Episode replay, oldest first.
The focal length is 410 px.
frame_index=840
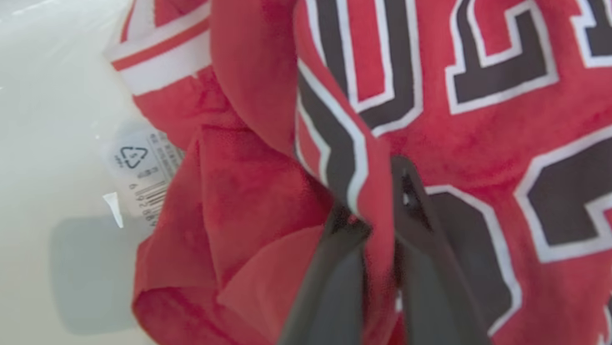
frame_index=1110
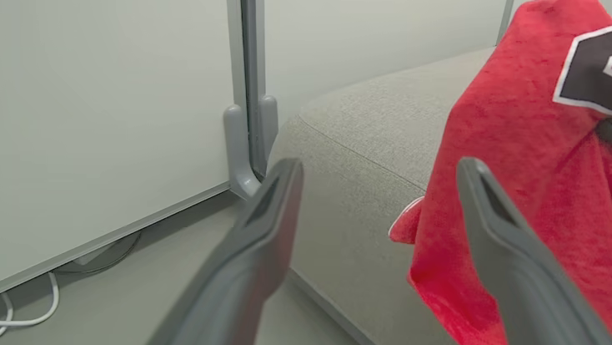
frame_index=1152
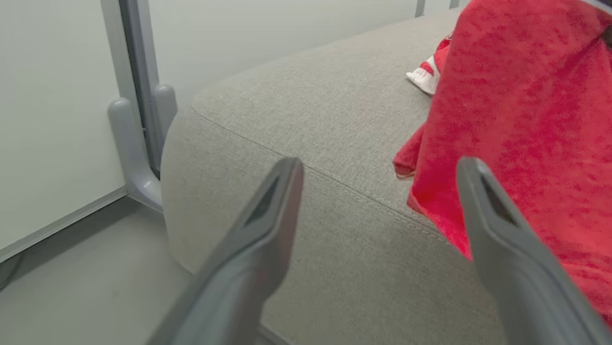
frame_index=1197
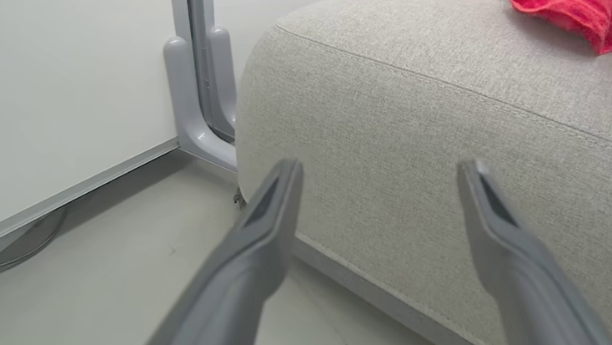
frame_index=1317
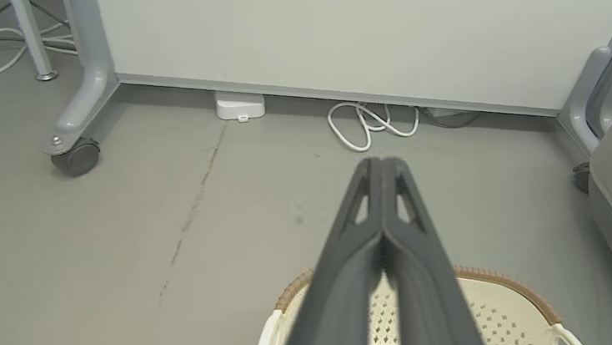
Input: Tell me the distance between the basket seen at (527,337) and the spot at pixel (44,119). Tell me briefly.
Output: About 87.2cm, straight-line.
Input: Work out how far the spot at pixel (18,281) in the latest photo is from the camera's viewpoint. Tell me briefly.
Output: About 60.0cm from the camera.
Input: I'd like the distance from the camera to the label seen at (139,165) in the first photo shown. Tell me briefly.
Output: 17.4cm.
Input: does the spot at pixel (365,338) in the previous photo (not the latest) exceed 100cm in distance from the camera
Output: No.
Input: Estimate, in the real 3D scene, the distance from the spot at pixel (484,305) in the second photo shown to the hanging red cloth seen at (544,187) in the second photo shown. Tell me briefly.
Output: Around 6.7cm.
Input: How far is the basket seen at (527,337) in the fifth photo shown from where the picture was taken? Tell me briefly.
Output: Roughly 41.5cm.
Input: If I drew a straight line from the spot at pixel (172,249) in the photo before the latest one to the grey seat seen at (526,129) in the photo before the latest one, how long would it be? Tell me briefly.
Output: My estimate is 51.6cm.
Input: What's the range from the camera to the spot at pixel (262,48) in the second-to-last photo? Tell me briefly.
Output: 43.0cm, roughly.
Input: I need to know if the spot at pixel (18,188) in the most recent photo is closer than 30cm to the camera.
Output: No.
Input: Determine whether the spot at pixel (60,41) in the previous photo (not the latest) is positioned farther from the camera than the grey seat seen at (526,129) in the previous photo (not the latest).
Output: Yes.
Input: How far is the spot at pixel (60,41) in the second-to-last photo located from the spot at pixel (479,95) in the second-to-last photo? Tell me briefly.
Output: Approximately 49.1cm.
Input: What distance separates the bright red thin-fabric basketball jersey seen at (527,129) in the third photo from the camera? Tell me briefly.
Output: Roughly 18.0cm.
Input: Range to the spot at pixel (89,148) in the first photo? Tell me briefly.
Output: Around 17.5cm.
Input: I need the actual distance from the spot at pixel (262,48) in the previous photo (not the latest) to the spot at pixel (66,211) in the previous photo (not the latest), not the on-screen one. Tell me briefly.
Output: Estimated: 44.2cm.
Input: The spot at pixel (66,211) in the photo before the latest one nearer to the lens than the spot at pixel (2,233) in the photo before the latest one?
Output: No.
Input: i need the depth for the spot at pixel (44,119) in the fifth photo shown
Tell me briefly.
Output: Around 83.8cm.
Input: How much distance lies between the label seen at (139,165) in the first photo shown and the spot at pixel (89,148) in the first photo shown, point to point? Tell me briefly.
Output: Straight line: 2.0cm.
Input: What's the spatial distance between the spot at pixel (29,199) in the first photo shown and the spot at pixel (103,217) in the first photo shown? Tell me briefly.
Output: Roughly 2.7cm.
